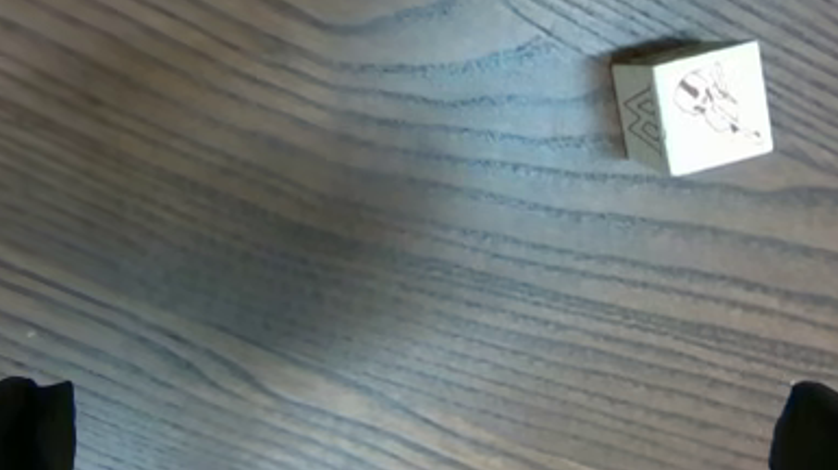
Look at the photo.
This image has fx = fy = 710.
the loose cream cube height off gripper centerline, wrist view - Up: 0.5 cm.
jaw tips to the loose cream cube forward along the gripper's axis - 10.6 cm.
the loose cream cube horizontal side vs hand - Right.
